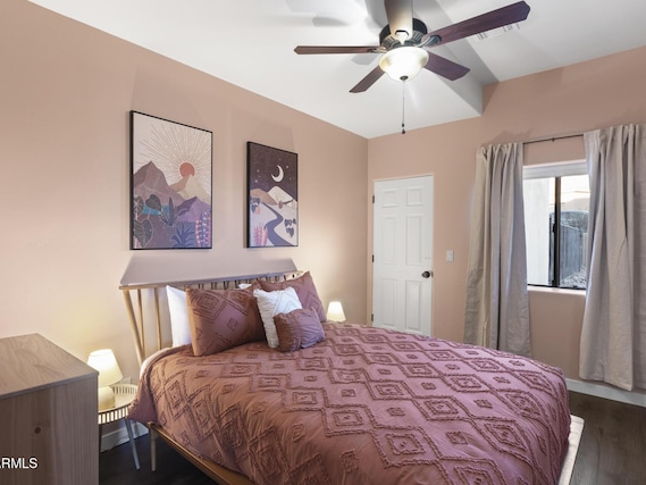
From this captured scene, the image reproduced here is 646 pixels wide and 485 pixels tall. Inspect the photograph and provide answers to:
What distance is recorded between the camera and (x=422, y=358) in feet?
7.01

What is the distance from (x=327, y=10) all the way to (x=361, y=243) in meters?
2.75

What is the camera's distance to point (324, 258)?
3.96m

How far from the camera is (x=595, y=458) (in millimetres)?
2252

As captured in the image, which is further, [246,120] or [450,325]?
[450,325]

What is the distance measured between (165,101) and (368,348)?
2237mm

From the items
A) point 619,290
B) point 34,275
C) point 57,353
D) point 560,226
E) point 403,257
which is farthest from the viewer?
point 403,257

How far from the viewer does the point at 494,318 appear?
3.42m

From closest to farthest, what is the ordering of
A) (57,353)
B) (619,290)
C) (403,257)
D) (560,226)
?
(57,353)
(619,290)
(560,226)
(403,257)

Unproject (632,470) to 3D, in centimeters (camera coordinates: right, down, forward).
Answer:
(181, 134, 212)

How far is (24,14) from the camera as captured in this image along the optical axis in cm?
197

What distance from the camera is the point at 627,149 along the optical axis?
2887 mm

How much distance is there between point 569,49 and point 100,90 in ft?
11.5

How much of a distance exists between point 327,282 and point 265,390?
2366 millimetres

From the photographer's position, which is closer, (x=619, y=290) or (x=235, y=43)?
(x=235, y=43)

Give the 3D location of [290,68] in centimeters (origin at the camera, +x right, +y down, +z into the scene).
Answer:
(-26, -134, 278)

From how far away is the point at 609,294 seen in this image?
2966mm

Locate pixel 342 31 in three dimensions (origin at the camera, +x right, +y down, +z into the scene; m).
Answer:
(0.13, -1.39, 2.37)

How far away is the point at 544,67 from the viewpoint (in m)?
3.23

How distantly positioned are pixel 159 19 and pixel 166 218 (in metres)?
1.25

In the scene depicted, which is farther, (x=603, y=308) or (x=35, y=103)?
(x=603, y=308)

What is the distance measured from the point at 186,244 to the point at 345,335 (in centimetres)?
136

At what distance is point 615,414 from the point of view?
281cm
